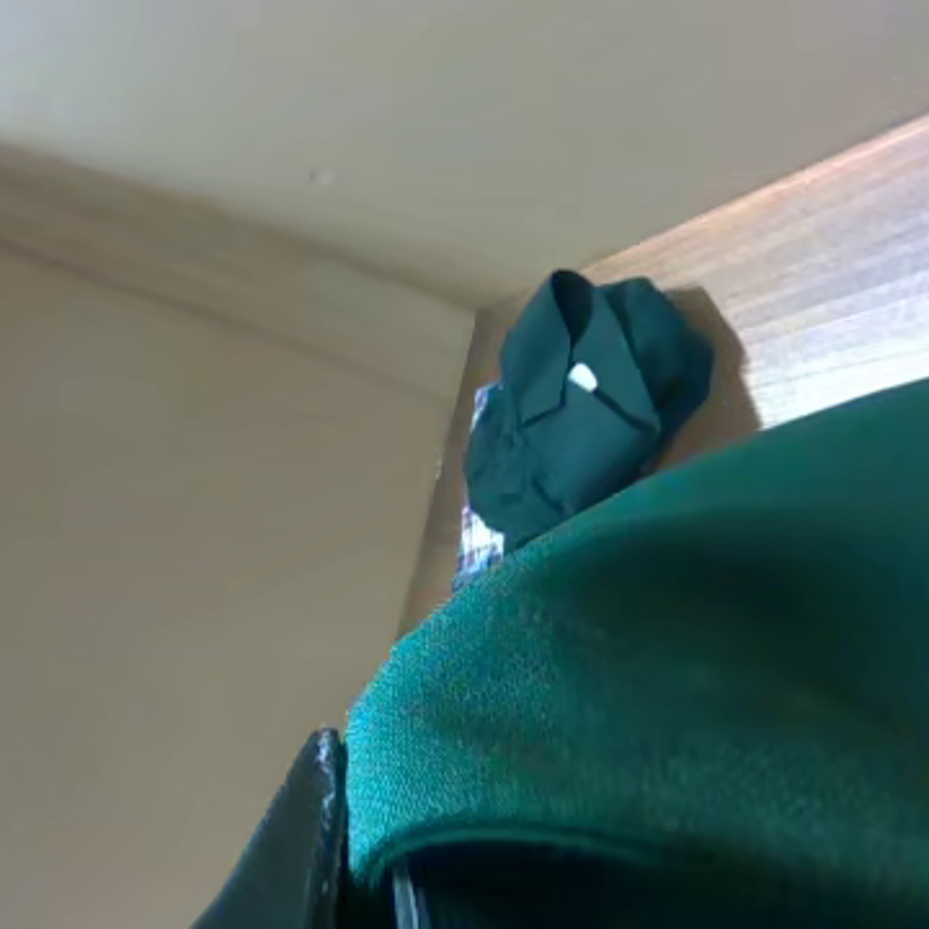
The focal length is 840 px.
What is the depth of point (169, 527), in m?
0.886
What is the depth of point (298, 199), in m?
0.790
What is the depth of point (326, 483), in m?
0.934
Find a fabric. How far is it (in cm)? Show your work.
Location: (605, 359)
Endpoints: (478, 511), (661, 298)
Apparent span = sqrt((661 - 478)^2 + (511 - 298)^2) = 281 px
Actual span: about 21.2 cm
Depth = focal length * actual span / apparent span = 840 * 21.2 / 281 = 63.4 cm
